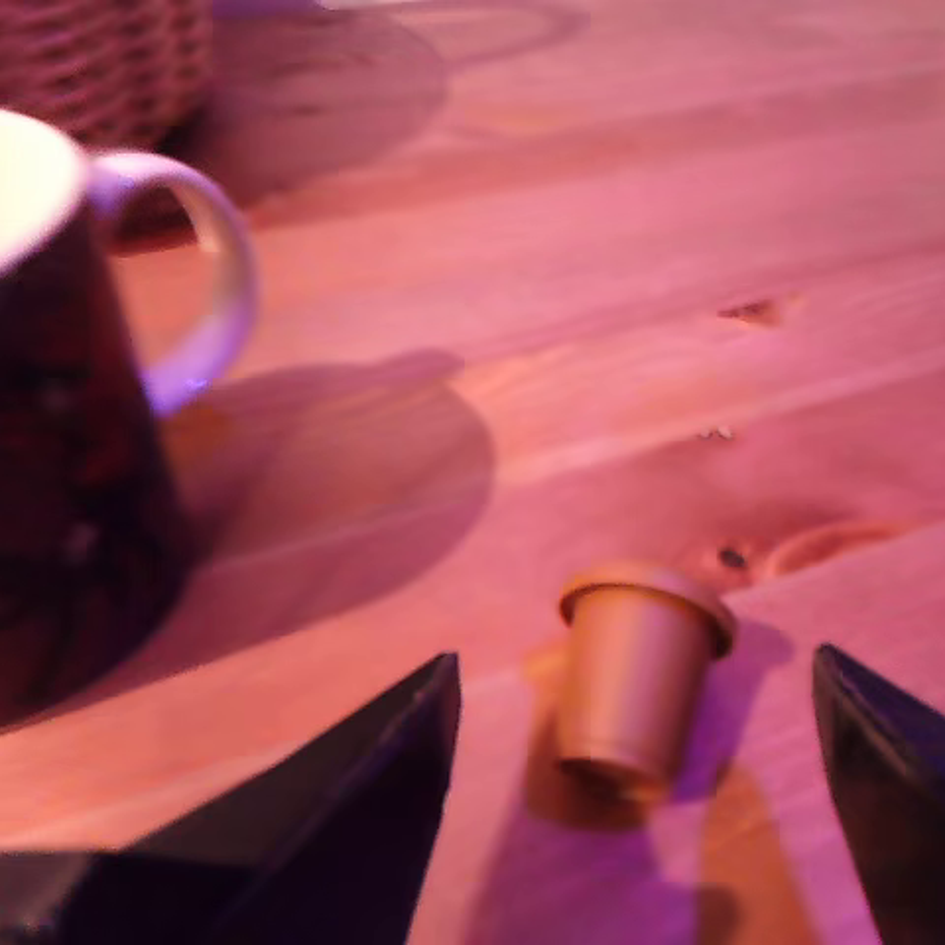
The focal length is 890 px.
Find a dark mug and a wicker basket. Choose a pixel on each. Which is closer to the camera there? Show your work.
Dark mug: pixel (75, 540), depth ≈ 13.8 cm
Wicker basket: pixel (111, 69), depth ≈ 25.3 cm
Depths: 13.8 < 25.3
Closer: dark mug
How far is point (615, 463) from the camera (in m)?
0.199
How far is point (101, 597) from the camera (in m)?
0.148
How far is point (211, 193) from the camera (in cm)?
16.9
